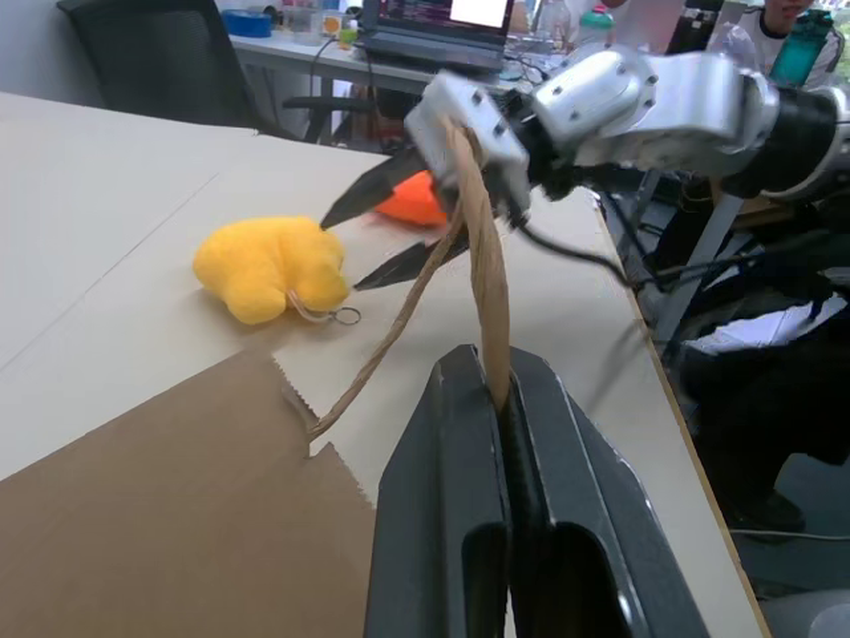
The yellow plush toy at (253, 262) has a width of 101 millimeters.
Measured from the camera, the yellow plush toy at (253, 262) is 352 millimeters away.
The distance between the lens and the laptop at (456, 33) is 1106 millimeters.
